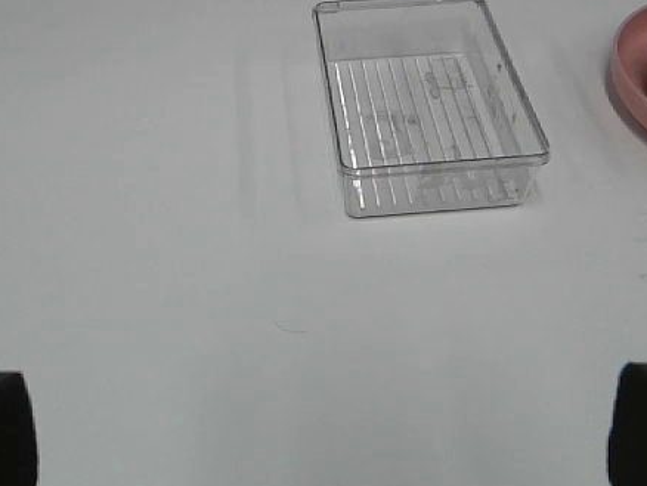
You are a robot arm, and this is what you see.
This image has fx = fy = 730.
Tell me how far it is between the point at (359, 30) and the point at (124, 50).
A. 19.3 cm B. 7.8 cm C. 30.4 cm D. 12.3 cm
A
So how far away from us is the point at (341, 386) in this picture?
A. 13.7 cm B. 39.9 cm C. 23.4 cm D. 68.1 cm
B
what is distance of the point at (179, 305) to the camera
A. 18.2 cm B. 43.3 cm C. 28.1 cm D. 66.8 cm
B
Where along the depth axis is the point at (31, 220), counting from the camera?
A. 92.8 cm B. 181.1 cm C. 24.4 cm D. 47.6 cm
D
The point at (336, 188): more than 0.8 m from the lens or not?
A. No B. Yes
A
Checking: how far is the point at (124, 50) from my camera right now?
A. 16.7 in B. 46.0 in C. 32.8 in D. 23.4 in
D
